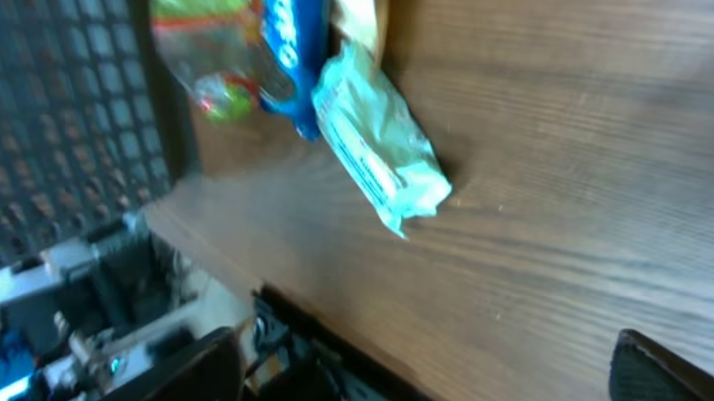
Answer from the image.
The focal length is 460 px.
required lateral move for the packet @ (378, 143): left
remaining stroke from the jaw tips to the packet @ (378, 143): 8 inches
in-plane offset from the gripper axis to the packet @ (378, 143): 1 inch to the left; 1 inch down
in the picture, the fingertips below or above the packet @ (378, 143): below
